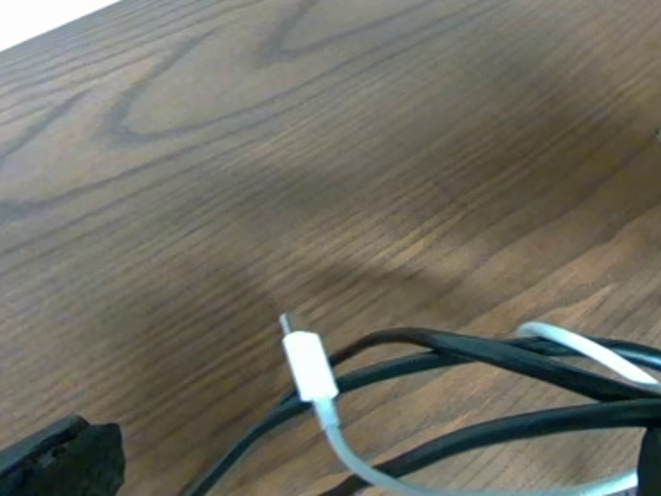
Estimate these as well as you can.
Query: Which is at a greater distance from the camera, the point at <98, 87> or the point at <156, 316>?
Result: The point at <98, 87>
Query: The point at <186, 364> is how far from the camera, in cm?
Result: 27.3cm
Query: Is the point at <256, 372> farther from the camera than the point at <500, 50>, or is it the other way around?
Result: The point at <500, 50>
